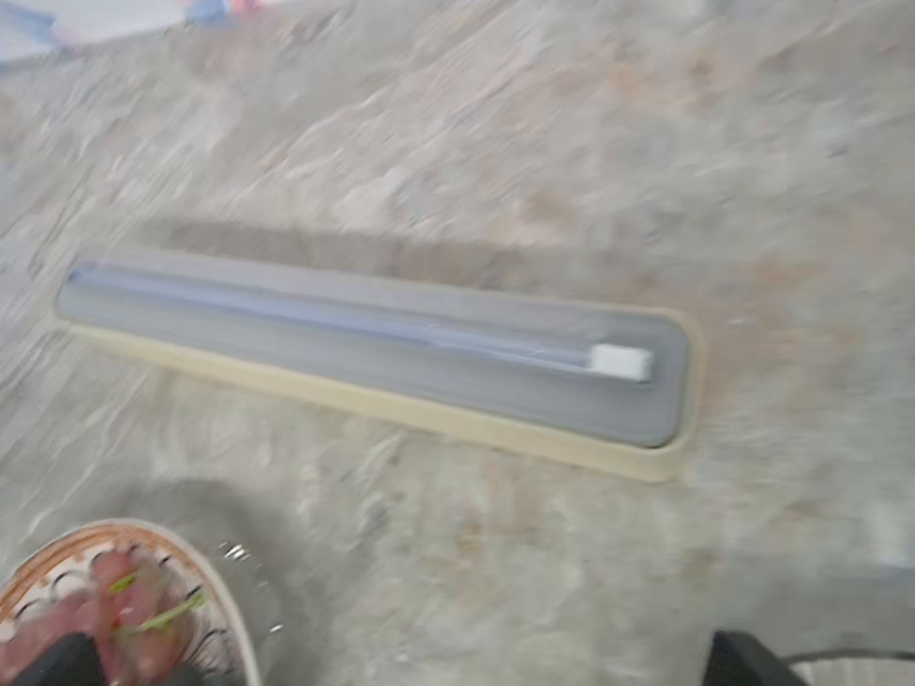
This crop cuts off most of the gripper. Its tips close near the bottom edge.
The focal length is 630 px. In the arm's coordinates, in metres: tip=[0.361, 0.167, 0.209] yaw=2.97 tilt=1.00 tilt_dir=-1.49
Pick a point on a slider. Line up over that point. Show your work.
Slider: pixel (622, 359)
Where the gripper would land: (599, 667)
Offset right in the picture ≈ 0.029 m
Offset up in the picture ≈ 0.100 m
Picture right, in the arm's axes = (cos(yaw), sin(yaw)) = (cos(2.97), sin(2.97)) = (-0.985, 0.171)
Picture up, in the arm's axes = (-sin(yaw), cos(yaw)) = (-0.171, -0.985)
Move = offset right × picture right + offset up × picture up = 0.029 × (-0.985, 0.171) + 0.100 × (-0.171, -0.985) = (-0.046, -0.094) m
Target = tip + move = (0.361, 0.167) + (-0.046, -0.094) = (0.315, 0.073) m
Length of the move = √((-0.046)² + (-0.094)²) = 0.105 m
Lined up before the move (within 0.02 m)? 0.105 ≥ 0.02, so no
